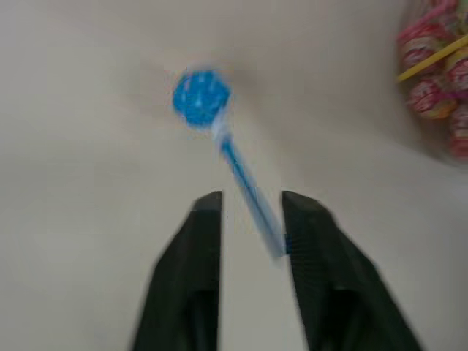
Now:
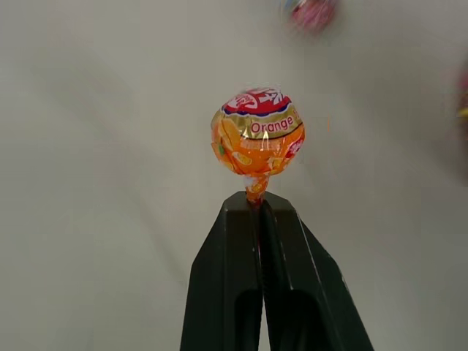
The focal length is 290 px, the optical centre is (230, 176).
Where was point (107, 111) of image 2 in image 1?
[39, 158]
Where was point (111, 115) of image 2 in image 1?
[44, 161]
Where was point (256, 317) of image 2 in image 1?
on the gripper
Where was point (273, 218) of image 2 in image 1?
on the gripper
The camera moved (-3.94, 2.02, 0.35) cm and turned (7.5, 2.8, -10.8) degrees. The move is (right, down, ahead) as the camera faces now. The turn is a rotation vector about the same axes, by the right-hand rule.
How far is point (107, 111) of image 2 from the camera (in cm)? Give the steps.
In image 1: (39, 158)
Lens distortion: small
Without the rotation = (39, 158) rotated by (-7.5, -2.8, 10.8) degrees = (23, 158)
Disparity in x = 23 − 107 = -84 px
Pixels from centre = 23 − 230 = -207 px
Depth = (focal length × move right − pixels from centre × move ahead) ÷ disparity = (290 × (-3.94) − (-207) × 0.35) ÷ (-84) = (-1142.6 − (-72.45)) ÷ (-84) = -1070.15 ÷ (-84) = 12.7 cm
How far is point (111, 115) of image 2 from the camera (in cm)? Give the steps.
In image 1: (44, 161)
Lens distortion: small
Without the rotation = (44, 161) rotated by (-7.5, -2.8, 10.8) degrees = (27, 162)
Disparity in x = 27 − 111 = -84 px
Pixels from centre = 27 − 230 = -203 px
Depth = (focal length × move right − pixels from centre × move ahead) ÷ disparity = (290 × (-3.94) − (-203) × 0.35) ÷ (-84) = (-1142.6 − (-71.05)) ÷ (-84) = -1071.55 ÷ (-84) = 12.8 cm
